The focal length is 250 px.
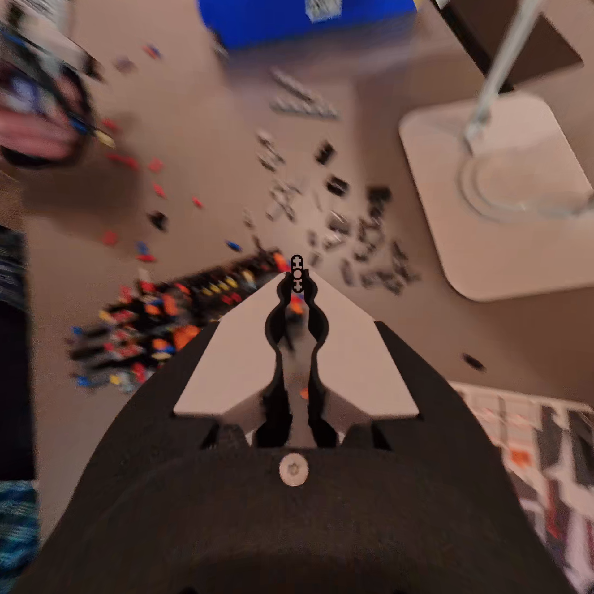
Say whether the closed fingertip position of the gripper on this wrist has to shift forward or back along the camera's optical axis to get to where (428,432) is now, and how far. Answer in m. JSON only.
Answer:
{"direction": "back", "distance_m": 0.093}

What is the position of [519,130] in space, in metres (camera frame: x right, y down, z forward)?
(0.247, -0.184, 0.276)

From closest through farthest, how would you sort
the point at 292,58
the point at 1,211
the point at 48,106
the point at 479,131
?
the point at 48,106 < the point at 479,131 < the point at 292,58 < the point at 1,211

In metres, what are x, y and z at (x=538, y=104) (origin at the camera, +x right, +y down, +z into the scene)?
(0.274, -0.218, 0.283)

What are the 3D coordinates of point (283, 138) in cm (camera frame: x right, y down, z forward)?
(-1.6, -19.2, 30.1)

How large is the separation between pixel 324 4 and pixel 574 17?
0.318m

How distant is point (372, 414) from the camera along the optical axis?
0.208ft

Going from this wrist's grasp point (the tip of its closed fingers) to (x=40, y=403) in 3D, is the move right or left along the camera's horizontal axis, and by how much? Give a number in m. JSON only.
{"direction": "left", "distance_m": 0.248}

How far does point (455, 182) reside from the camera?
0.879ft

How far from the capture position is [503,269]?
0.793ft

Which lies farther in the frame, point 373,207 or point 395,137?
point 395,137

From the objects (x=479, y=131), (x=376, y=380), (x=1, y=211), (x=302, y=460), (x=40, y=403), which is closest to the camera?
(x=302, y=460)

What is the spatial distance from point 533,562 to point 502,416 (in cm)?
21.9

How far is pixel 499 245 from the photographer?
0.813 feet

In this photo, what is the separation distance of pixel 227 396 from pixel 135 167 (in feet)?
1.141

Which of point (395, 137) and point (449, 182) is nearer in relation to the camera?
point (449, 182)

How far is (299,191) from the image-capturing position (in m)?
0.279

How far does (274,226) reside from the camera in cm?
27.3

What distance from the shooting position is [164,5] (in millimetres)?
372

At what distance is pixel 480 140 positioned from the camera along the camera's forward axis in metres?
0.272

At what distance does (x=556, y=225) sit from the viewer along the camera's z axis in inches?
9.78

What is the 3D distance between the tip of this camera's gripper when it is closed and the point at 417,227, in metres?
0.177

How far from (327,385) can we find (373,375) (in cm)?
1.5

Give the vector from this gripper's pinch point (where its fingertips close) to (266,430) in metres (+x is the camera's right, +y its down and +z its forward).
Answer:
(-0.028, 0.134, 0.070)

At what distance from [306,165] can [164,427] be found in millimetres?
298

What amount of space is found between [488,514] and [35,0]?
0.458 meters

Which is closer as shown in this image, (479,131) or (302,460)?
(302,460)
